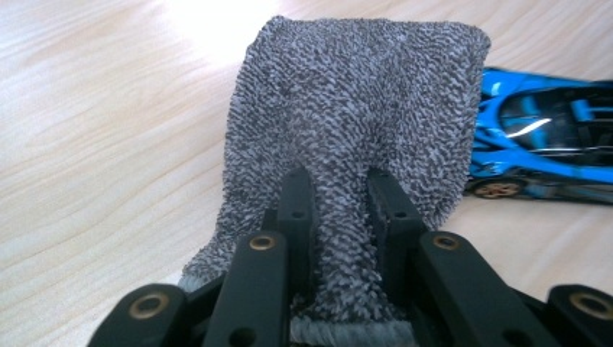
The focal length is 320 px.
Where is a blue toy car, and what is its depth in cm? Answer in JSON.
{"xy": [544, 133], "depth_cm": 14.6}
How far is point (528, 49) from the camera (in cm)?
20.6
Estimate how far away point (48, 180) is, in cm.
15.9
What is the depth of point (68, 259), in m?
0.142
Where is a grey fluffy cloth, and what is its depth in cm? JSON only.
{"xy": [356, 97], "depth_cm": 9.8}
